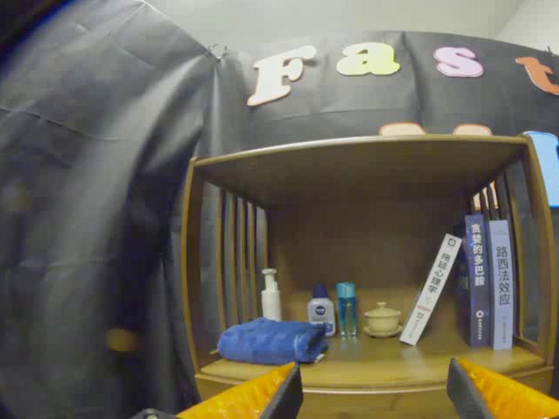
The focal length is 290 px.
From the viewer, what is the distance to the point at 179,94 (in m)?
1.035

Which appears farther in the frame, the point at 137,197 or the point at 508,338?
the point at 137,197

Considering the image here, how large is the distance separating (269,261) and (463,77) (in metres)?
1.009

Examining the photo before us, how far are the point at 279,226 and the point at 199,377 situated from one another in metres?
0.497

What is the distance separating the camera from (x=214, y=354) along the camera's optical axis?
435 mm

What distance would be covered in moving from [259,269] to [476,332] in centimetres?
52.0

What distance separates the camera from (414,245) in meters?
0.642

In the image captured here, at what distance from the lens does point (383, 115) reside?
0.879 meters

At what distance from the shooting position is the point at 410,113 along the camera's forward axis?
0.849 metres

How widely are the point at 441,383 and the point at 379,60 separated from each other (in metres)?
1.217

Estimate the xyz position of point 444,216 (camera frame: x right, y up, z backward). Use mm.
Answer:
(408, -10, -632)

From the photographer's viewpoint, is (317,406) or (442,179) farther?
(442,179)

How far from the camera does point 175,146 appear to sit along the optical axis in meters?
0.993

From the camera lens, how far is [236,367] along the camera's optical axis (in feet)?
1.333

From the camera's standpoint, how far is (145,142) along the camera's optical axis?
0.874m

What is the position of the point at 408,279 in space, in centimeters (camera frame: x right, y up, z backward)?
(31.1, -19.3, -62.4)

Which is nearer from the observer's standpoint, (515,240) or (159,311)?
(515,240)

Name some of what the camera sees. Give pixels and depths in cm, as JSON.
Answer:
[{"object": "closed drawer", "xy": [333, 416], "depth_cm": 29.1}, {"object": "lidded cup", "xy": [384, 320], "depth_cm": 53.9}, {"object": "white pump bottle", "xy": [271, 295], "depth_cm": 62.3}, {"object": "small blue-capped bottle", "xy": [322, 309], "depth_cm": 61.9}, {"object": "folded blue towel", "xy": [271, 341], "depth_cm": 42.0}]
